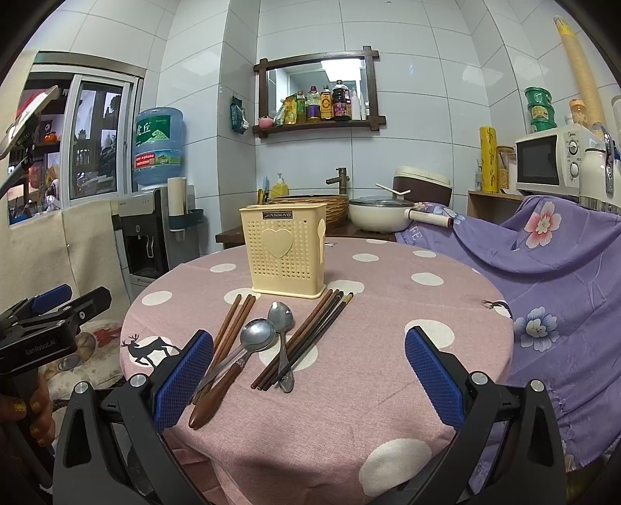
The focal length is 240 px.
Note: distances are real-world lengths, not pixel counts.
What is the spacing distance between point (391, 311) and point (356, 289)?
98mm

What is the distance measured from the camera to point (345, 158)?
1252mm

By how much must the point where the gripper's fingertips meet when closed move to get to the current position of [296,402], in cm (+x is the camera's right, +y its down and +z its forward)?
(-1.4, 9.4, 6.5)

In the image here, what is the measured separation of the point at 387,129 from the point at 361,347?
126.7cm

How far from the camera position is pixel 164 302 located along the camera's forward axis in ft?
1.296

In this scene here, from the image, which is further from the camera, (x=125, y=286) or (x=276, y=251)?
(x=125, y=286)

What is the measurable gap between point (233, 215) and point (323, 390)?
1.133 metres

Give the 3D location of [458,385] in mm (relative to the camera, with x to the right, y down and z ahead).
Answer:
(51, 42, 62)

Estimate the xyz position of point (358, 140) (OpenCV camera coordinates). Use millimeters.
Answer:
(270, -682, 1202)

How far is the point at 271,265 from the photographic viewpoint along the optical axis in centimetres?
41.2

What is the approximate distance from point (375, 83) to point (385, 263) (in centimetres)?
113.7

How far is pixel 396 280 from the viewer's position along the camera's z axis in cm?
46.2

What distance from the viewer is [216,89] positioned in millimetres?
892

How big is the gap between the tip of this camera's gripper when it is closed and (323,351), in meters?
0.156

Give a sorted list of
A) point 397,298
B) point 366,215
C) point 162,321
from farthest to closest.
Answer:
point 366,215 > point 397,298 > point 162,321

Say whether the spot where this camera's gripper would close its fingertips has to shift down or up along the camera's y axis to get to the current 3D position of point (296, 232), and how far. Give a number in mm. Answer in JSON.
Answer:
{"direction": "up", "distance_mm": 83}

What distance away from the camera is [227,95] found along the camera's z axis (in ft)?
3.192

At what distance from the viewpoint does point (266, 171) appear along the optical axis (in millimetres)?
1377

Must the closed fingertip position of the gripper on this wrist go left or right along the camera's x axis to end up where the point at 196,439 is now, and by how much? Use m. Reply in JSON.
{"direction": "left", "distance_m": 0.098}

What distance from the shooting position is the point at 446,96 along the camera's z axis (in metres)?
0.974

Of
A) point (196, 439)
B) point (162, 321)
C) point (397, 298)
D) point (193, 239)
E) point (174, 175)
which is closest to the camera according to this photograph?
point (196, 439)

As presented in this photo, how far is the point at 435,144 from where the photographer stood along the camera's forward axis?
1097 millimetres

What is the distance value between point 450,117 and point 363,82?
0.546 metres

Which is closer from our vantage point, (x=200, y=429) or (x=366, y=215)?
(x=200, y=429)

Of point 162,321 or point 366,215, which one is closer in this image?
point 162,321

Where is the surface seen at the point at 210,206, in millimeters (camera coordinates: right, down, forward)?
(-496, -276, 1088)

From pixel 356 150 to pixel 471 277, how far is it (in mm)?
1024
